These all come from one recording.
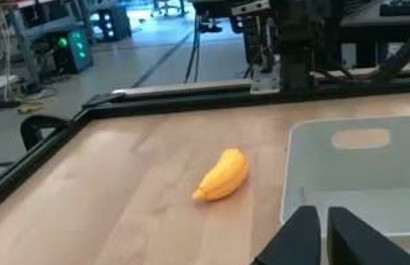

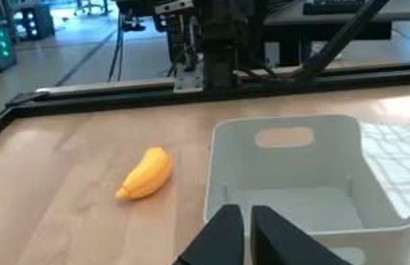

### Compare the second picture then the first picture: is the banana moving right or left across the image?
Right

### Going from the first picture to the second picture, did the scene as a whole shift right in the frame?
No

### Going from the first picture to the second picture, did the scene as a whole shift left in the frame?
Yes

